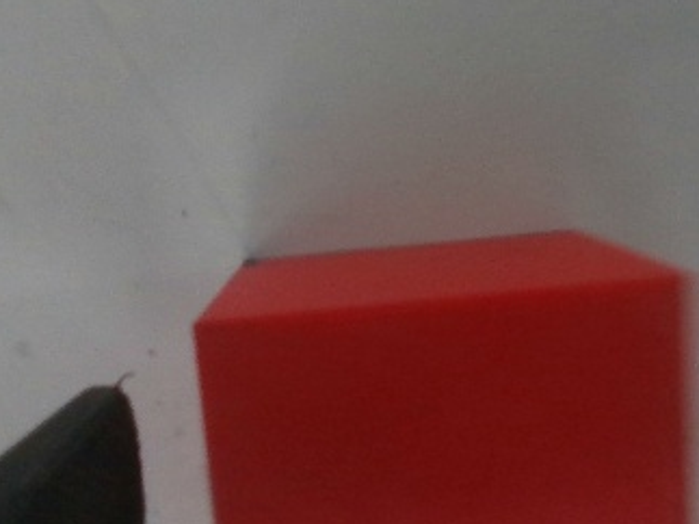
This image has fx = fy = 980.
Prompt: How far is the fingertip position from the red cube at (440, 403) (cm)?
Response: 1.3 centimeters

